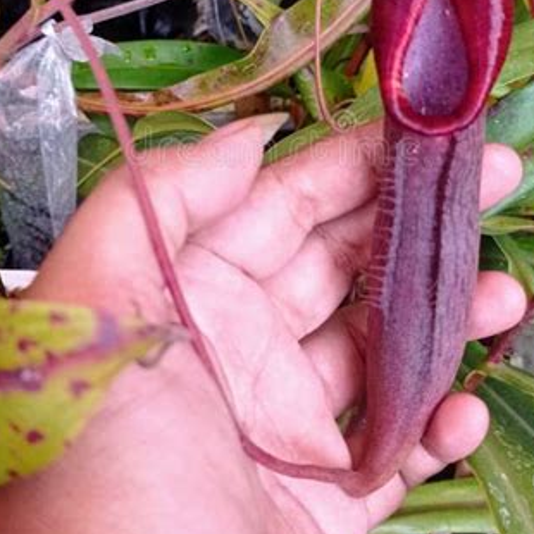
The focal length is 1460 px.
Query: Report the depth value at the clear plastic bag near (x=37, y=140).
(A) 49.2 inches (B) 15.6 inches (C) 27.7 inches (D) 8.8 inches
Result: (C) 27.7 inches
